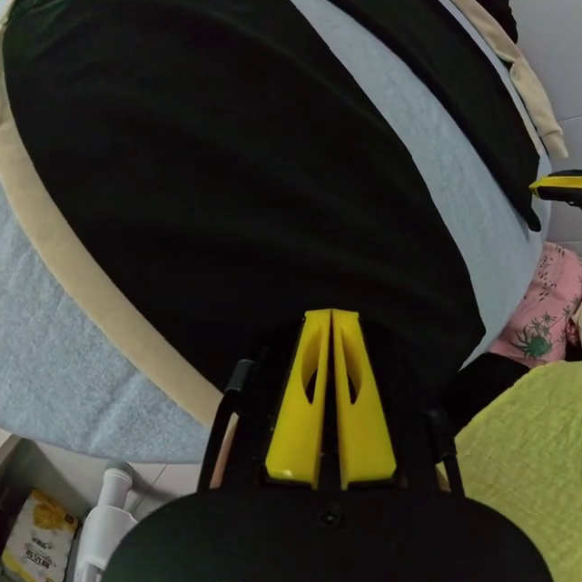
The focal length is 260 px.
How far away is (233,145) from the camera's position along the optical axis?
0.143 metres

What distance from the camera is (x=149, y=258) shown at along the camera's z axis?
0.444 ft

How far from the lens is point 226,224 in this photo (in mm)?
148

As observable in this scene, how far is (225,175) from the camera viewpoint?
14.4 centimetres

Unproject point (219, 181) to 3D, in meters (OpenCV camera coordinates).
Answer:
(-0.044, -0.065, 0.144)

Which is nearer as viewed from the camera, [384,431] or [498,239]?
[384,431]

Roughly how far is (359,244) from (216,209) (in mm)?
98

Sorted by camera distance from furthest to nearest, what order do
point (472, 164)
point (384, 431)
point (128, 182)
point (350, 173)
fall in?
point (472, 164) > point (350, 173) > point (128, 182) > point (384, 431)

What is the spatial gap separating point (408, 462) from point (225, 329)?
123mm

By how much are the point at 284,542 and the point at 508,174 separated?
425 millimetres

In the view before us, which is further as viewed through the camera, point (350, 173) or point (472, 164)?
point (472, 164)

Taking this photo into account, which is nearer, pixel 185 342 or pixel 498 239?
pixel 185 342

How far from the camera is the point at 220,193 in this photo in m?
0.145

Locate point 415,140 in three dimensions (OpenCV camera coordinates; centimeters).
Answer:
(11.4, -14.9, 20.6)

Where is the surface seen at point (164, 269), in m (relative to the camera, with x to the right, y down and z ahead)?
(-0.072, -0.013, 0.138)

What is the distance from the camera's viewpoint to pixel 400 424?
64mm

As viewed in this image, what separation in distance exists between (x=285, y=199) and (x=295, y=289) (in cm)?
5.7

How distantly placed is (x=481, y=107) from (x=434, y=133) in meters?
0.145

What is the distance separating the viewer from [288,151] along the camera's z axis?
0.504 ft

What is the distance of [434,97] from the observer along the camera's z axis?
0.217m

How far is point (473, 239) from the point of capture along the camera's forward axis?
235 millimetres

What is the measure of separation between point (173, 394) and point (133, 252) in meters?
0.087

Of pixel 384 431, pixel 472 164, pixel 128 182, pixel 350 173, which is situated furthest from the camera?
pixel 472 164
